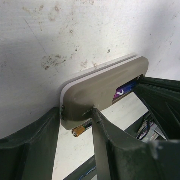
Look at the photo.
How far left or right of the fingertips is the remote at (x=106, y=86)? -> right 2.9 centimeters
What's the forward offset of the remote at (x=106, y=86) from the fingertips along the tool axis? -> approximately 2.0 centimeters
